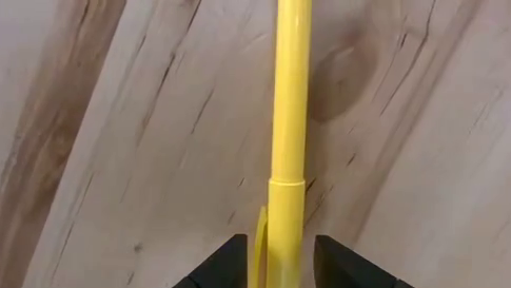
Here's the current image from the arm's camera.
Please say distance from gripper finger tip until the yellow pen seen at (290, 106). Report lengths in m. 0.046
